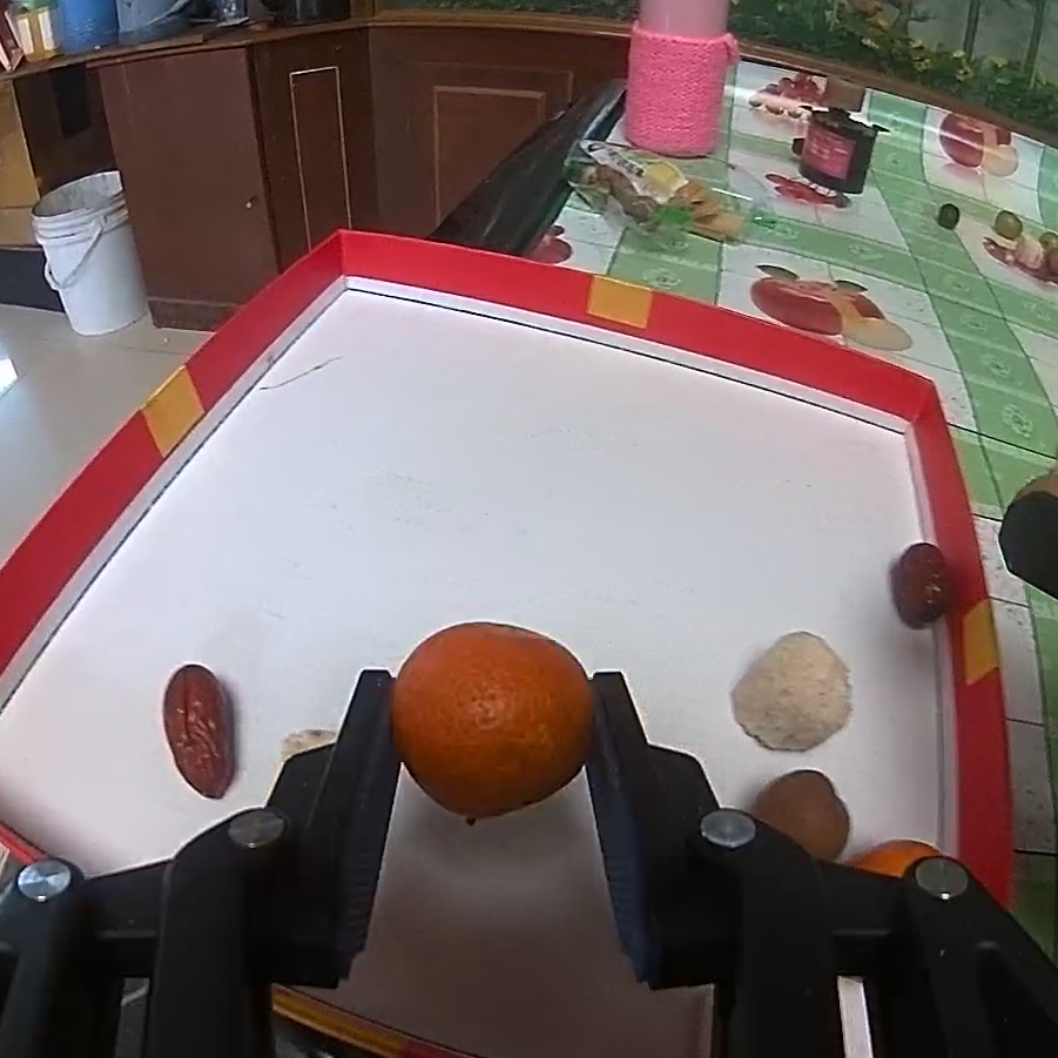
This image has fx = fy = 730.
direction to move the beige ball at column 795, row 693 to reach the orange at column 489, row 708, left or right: left
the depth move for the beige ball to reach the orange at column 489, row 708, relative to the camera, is closer
